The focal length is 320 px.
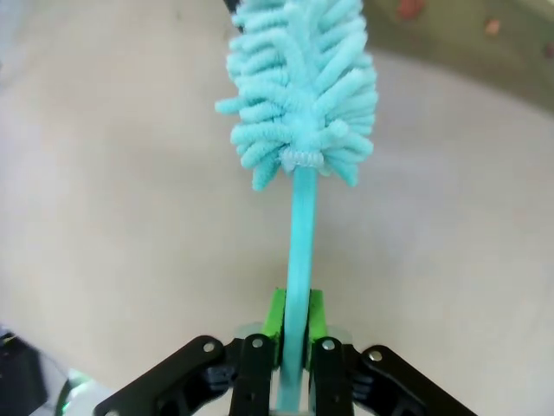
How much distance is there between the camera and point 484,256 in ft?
0.743

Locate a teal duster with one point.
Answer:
[303, 96]

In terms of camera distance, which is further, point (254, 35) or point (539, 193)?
point (539, 193)

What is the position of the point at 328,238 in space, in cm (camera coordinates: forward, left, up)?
(25.6, -4.7, -1.7)

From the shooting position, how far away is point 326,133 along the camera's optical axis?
0.108 metres

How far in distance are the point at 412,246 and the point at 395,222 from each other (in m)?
0.025

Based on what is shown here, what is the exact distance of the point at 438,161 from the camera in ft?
0.754

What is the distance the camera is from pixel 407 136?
0.766 feet

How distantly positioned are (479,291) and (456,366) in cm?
7.6

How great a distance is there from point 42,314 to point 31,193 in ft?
0.552

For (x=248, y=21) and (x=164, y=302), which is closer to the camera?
(x=248, y=21)

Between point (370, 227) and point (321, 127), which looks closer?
point (321, 127)

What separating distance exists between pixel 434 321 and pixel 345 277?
0.301ft

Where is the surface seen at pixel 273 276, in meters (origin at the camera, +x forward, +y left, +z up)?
(0.269, -0.002, -0.050)

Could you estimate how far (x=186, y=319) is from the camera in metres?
0.292

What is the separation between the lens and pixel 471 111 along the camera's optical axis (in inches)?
8.58

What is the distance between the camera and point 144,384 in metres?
0.078

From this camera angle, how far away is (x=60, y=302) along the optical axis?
13.22 inches
